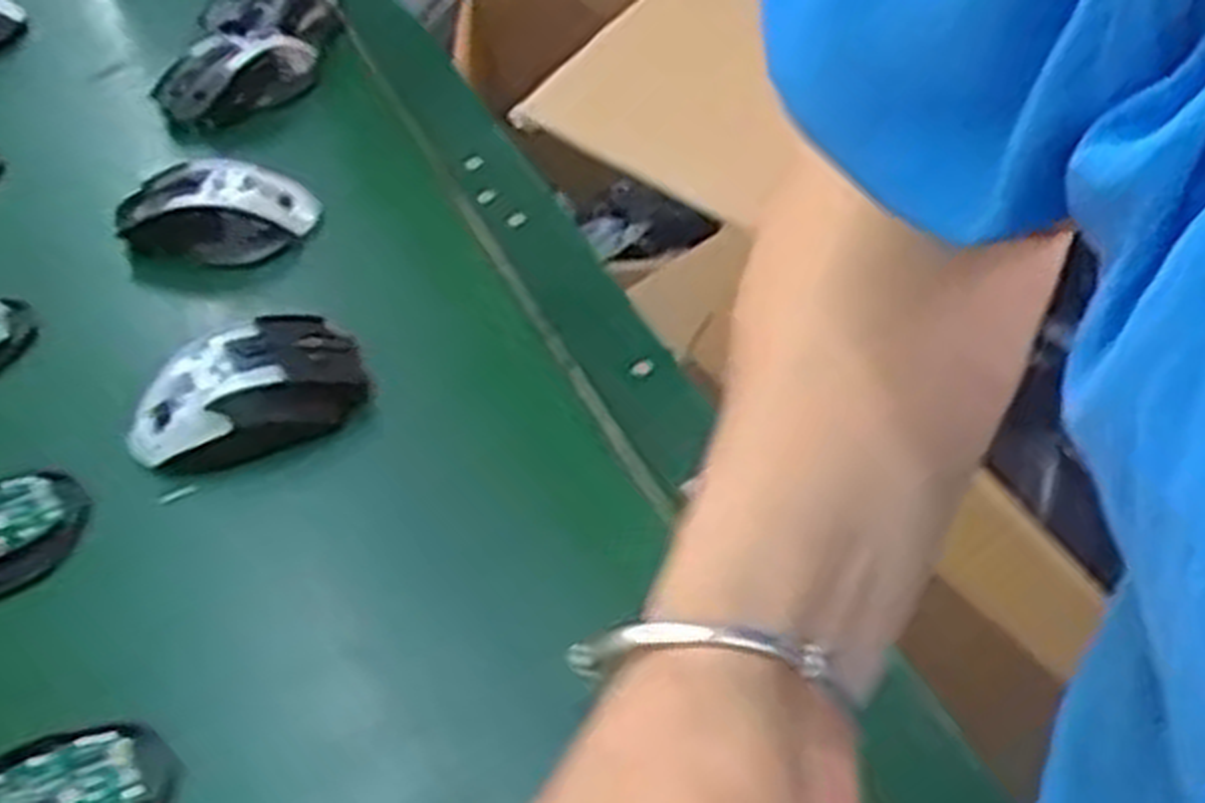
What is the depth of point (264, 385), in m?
0.66
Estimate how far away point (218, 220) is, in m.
0.78
